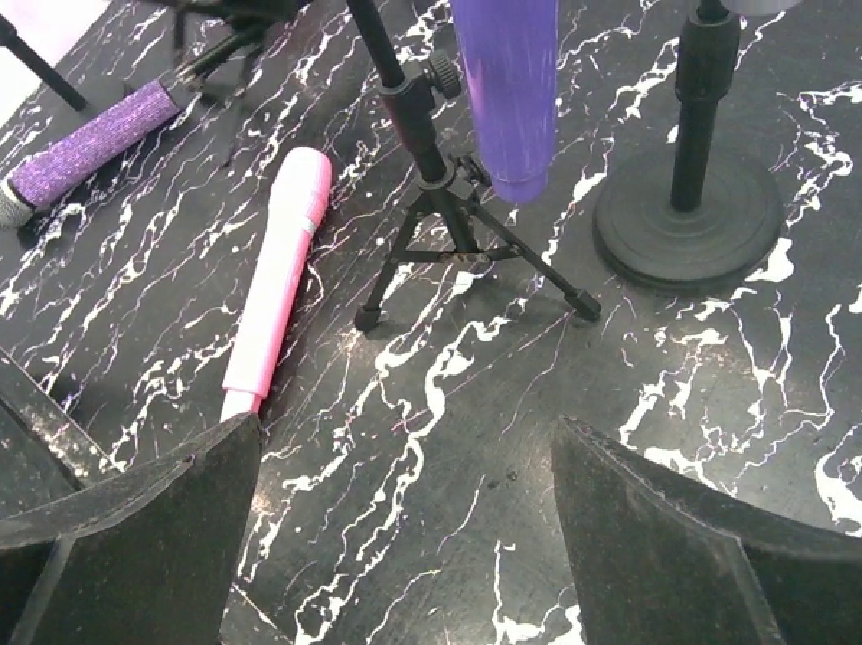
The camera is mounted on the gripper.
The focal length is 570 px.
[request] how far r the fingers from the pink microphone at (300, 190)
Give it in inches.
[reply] 12.9 inches
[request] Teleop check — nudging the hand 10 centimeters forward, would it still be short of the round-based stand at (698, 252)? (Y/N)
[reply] Y
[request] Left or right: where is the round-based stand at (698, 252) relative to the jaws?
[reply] right
